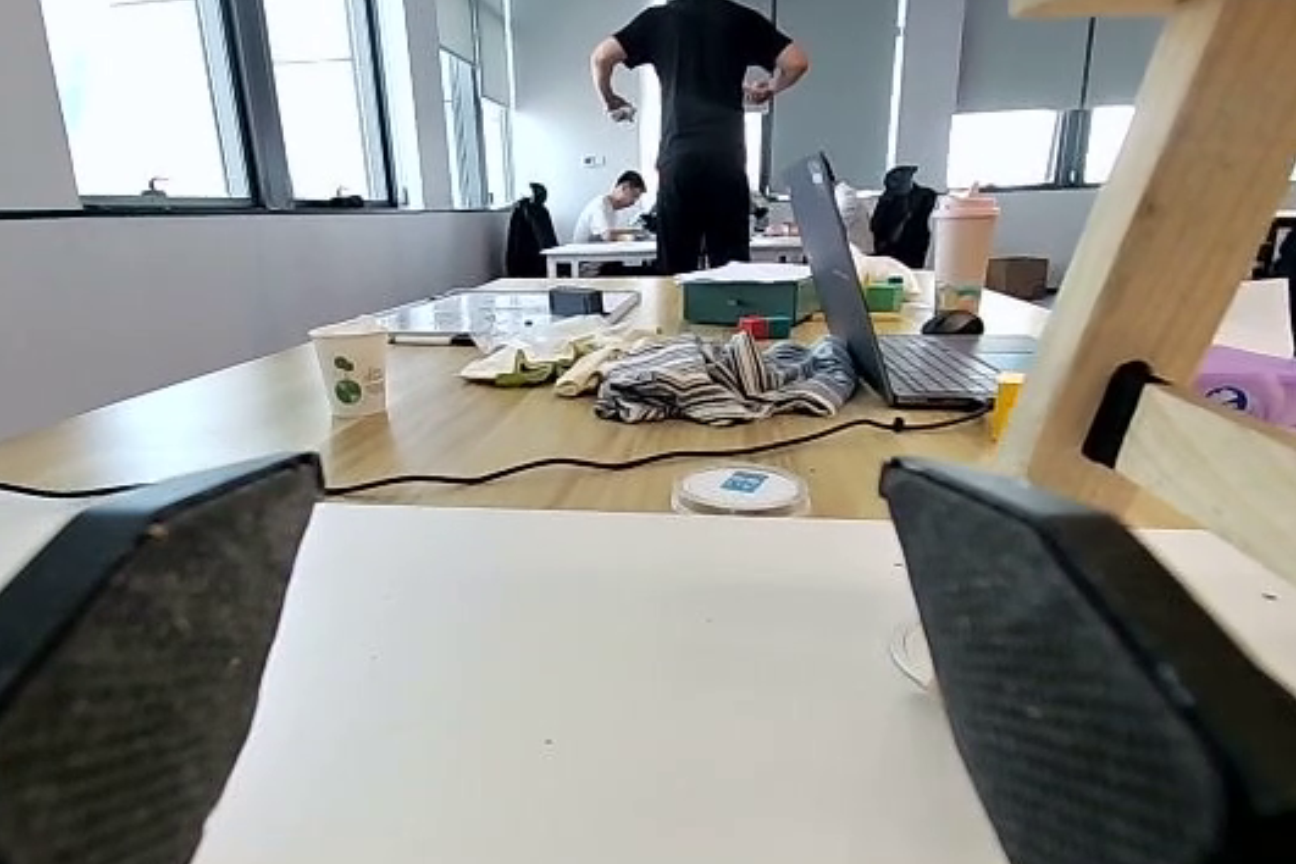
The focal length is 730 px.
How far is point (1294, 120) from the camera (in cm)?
16.4
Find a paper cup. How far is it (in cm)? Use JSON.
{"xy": [352, 367], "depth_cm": 74.2}
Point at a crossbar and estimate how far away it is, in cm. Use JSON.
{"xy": [1243, 477], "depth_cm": 15.6}
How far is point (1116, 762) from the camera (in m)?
0.055
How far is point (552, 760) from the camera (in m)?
0.241
